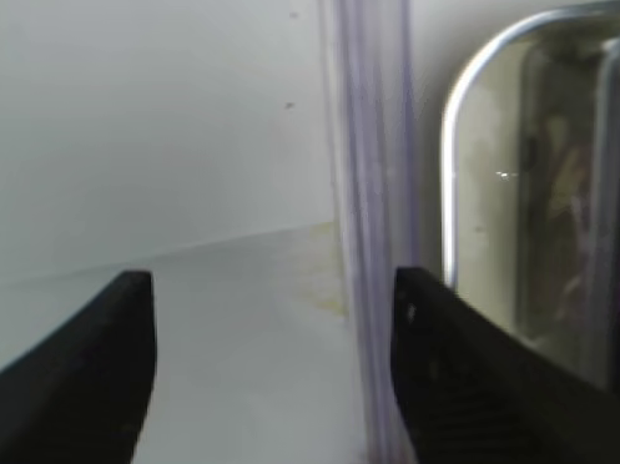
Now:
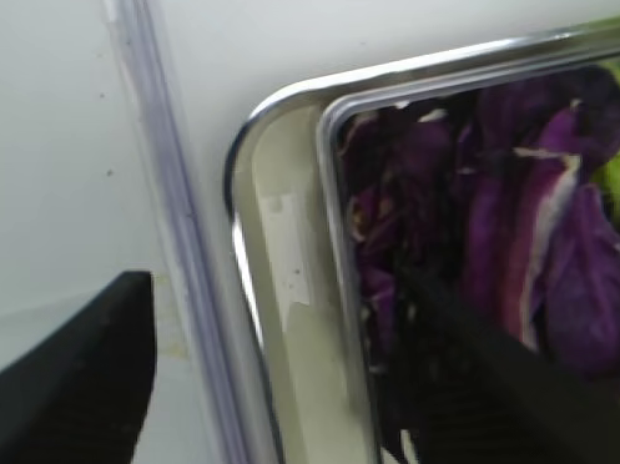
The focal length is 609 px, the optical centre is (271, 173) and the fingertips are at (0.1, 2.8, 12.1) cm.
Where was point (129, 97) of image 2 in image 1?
[324, 20]
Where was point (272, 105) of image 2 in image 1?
[523, 31]
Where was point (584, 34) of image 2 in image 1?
out of view
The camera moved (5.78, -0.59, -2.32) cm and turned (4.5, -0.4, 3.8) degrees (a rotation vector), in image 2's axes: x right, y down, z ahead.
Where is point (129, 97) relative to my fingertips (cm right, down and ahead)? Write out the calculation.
Same point in image 1: (324, 20)
Lens distortion: small
Without the rotation = (324, 20) rotated by (-4.5, 0.4, -3.8) degrees = (319, 67)
Disparity in x = 319 − 129 = 190 px
Pixels from centre = 319 − 271 = 48 px
Depth = (focal length × move right − pixels from centre × move ahead) ÷ disparity = (609 × 5.78 − 48 × (-2.32)) ÷ 190 = (3520.02 − (-111.36)) ÷ 190 = 3631.38 ÷ 190 = 19.1 cm
Right of the camera = (x − centre x) × depth ÷ focal length = (129 − 271) × 19.1 ÷ 609 = -4.5 cm
Down from the camera = (y − centre y) × depth ÷ focal length = (97 − 173) × 19.1 ÷ 609 = -2.4 cm
From the fingertips = (right, down, depth) − fingertips = (-4.5, -2.4, 19.1) − (0.1, 2.8, 12.1) = (-4.6, -5.2, 7.0) cm
Would closing now pinch that exact spot? no
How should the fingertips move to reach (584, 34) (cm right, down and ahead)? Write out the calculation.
Same point in image 1: out of view, so can't triangulate
Depth by eye ≈ 18.1 cm
Right of the camera = (x − centre x) × depth ÷ focal length = (584 − 271) × 18.1 ÷ 609 = 9.3 cm
Down from the camera = (y − centre y) × depth ÷ focal length = (34 − 173) × 18.1 ÷ 609 = -4.1 cm
From the fingertips = (right, down, depth) − fingertips = (9.3, -4.1, 18.1) − (0.1, 2.8, 12.1) = (9.2, -6.9, 6.0) cm
Would closing now pinch that exact spot? no
